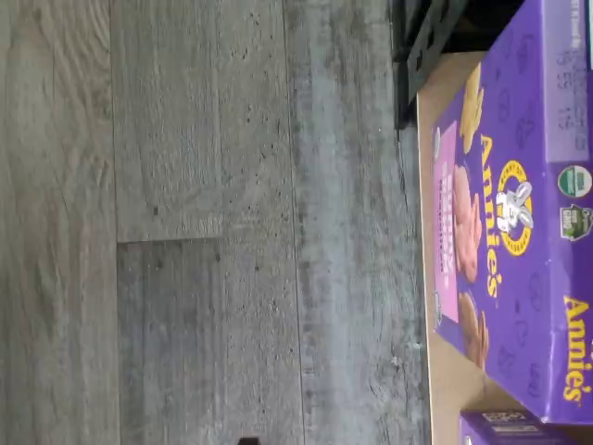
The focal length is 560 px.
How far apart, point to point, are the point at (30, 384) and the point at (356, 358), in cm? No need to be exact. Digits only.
26
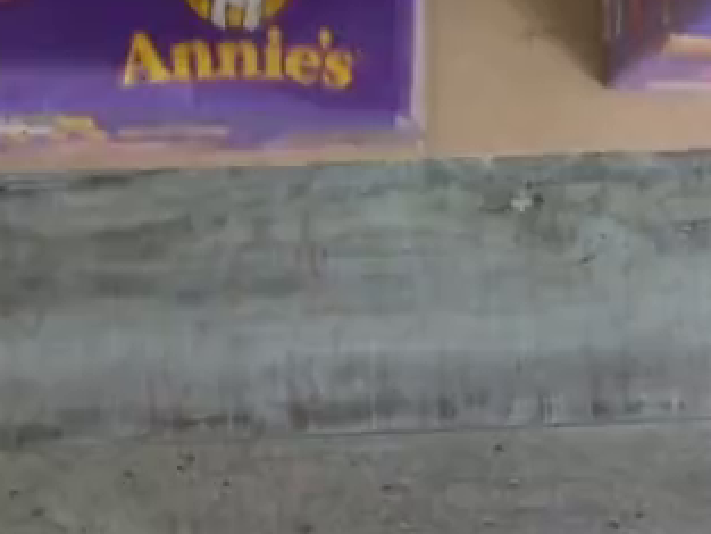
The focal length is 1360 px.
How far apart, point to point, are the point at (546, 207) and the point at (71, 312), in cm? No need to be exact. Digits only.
16
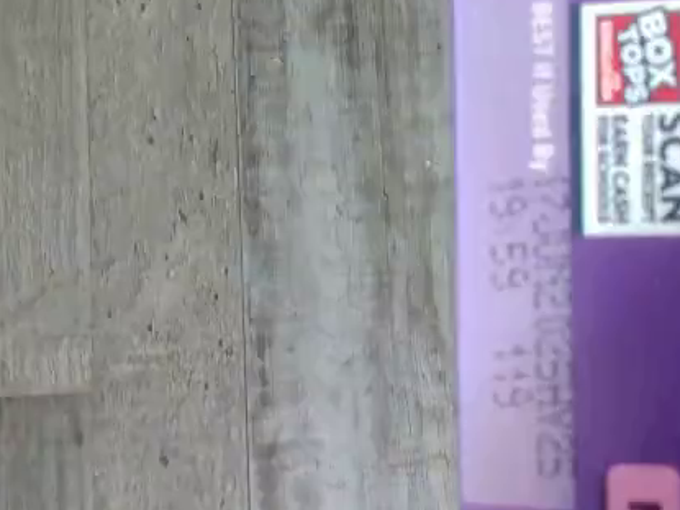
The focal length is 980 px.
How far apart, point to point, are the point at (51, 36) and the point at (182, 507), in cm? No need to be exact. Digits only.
18
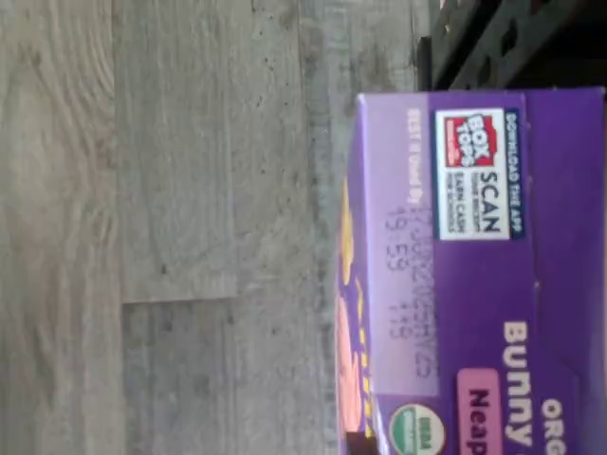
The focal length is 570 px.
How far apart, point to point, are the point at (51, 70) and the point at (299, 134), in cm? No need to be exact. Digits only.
19
